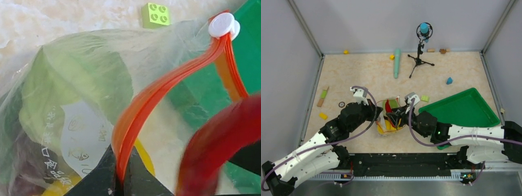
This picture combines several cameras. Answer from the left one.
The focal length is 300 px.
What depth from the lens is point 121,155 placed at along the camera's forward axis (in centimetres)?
11.3

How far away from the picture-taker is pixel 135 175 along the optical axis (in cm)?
9.8

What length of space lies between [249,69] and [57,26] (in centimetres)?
35.0

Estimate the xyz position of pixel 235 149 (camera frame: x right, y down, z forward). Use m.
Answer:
(0.055, 0.027, 0.155)

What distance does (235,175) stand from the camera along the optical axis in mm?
427

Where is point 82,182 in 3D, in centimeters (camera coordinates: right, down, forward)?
(-1.6, 2.7, 9.2)

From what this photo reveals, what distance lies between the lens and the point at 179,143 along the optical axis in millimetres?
415

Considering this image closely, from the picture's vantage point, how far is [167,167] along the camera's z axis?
1.286 feet

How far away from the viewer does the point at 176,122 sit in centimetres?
42.3

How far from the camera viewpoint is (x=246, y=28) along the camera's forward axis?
568 millimetres

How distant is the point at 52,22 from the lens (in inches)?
14.55

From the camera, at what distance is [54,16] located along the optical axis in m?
0.372

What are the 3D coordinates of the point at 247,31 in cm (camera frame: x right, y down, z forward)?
(22.0, -12.4, 56.7)
